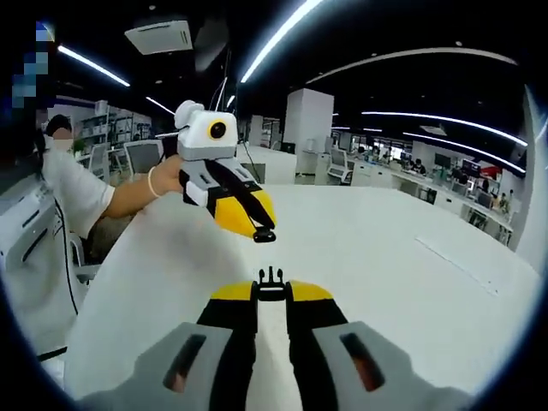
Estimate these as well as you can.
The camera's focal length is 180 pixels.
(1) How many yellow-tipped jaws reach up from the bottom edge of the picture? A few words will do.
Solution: Two jaws
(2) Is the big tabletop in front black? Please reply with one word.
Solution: No
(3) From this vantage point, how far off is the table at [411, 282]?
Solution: 0.6 feet
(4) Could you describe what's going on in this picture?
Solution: A wide-angle view shows a large white table in an open office with a dark ceiling and bright strip lights. A person at the left holds a white, black and yellow gripper device that has a black clip piece at its tip, while a similar pair of yellow-tipped jaws in the foreground holds another black clip piece. Desks, chairs and shelves fill the background.
